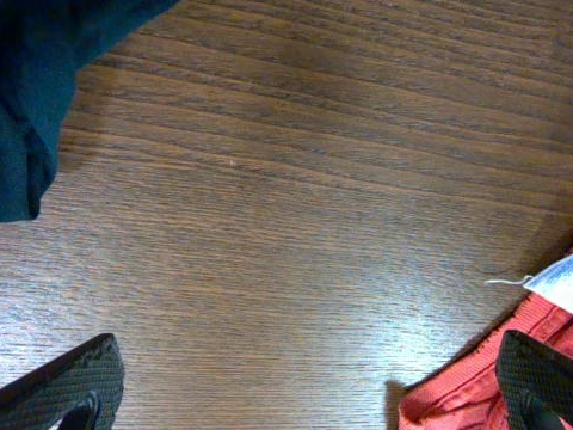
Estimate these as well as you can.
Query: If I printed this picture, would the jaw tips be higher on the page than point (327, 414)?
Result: Yep.
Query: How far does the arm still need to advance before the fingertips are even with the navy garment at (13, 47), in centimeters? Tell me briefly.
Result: Close to 2.4 cm.
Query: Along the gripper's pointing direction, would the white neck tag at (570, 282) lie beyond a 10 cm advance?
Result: nope
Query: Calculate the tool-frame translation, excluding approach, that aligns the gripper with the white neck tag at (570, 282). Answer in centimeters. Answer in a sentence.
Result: To line the gripper up with the white neck tag at (570, 282) in its own frame, it should move 10.5 cm to the right and 2.1 cm down.
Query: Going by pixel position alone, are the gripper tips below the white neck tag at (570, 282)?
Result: Yep.
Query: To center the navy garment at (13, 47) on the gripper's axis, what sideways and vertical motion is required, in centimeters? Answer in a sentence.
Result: Correction is 6.7 cm to the left and 6.8 cm up.
